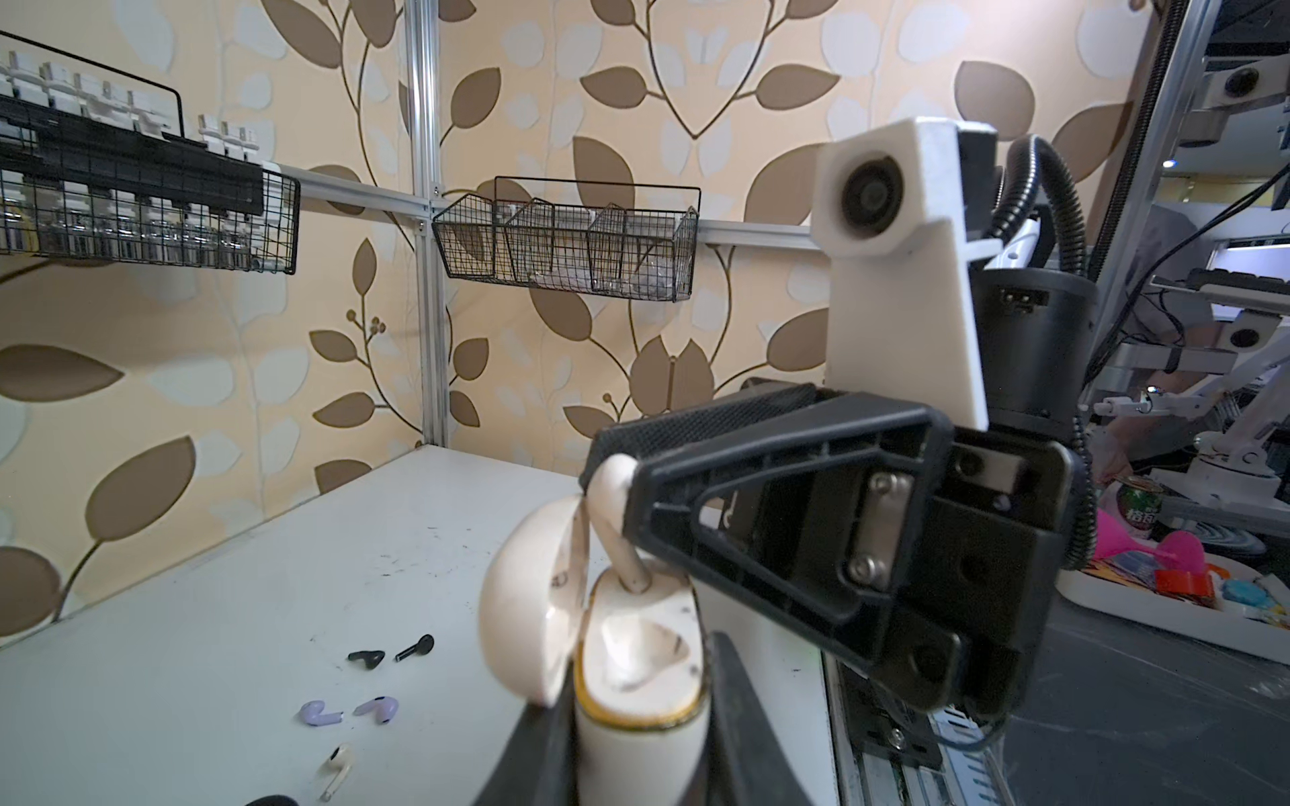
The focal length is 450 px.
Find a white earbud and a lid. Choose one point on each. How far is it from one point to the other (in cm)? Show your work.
White earbud: pixel (342, 759), depth ~ 32.6 cm
Lid: pixel (535, 580), depth ~ 7.2 cm
Gap in the image plane ~ 29.5 cm
Depth gap = 32.6 - 7.2 = 25.4 cm
Total distance = sqrt(gap in the image plane**2 + depth gap**2) = sqrt(29.5**2 + 25.4**2) = 38.9 cm
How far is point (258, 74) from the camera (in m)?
0.546
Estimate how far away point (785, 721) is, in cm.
39.2
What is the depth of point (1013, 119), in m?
0.579
